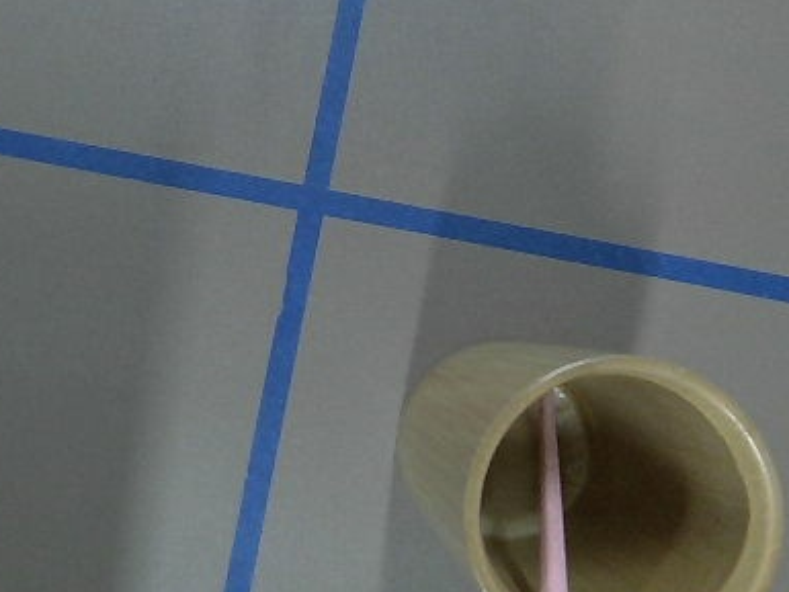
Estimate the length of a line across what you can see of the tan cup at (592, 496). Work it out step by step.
True span ≈ 7.8 cm
Opposite edges: (477, 579), (727, 400)
Apparent span = √((727 − 477)² + (579 − 400)²) = 307 px
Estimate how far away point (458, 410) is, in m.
0.278
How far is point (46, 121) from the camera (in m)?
0.362
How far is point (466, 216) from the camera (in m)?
0.368
